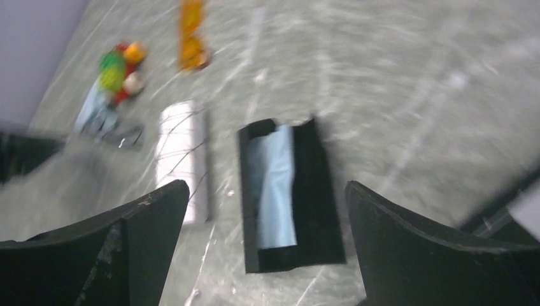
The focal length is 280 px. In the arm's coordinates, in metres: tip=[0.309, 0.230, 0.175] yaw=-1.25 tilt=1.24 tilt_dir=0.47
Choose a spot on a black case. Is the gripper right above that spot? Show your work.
Black case: at (318, 250)
Spot straight below the gripper: (325, 214)
Offset right in the picture ≈ -0.014 m
Offset up in the picture ≈ -0.032 m
Picture right, in the arm's axes = (cos(yaw), sin(yaw)) = (cos(-1.25), sin(-1.25)) = (0.315, -0.949)
Picture up, in the arm's axes = (-sin(yaw), cos(yaw)) = (0.949, 0.315)
Move = offset right × picture right + offset up × picture up = -0.014 × (0.315, -0.949) + (-0.032) × (0.949, 0.315) = (-0.035, 0.003) m
Goal = tip + move = (0.309, 0.230) + (-0.035, 0.003) = (0.274, 0.233) m
Distance to move = √((-0.035)² + 0.003²) = 0.035 m
Lined up (within 0.02 m)? 0.035 ≥ 0.02, so no
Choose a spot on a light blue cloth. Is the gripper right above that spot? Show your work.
Light blue cloth: at (270, 151)
Spot straight below the gripper: (325, 214)
Offset right in the picture ≈ -0.066 m
Offset up in the picture ≈ 0.080 m
Picture right, in the arm's axes = (cos(yaw), sin(yaw)) = (cos(-1.25), sin(-1.25)) = (0.315, -0.949)
Picture up, in the arm's axes = (-sin(yaw), cos(yaw)) = (0.949, 0.315)
Move = offset right × picture right + offset up × picture up = -0.066 × (0.315, -0.949) + 0.080 × (0.949, 0.315) = (0.055, 0.088) m
Goal = tip + move = (0.309, 0.230) + (0.055, 0.088) = (0.364, 0.318) m
Distance to move = √(0.055² + 0.088²) = 0.104 m
Lined up (within 0.02 m)? 0.104 ≥ 0.02, so no
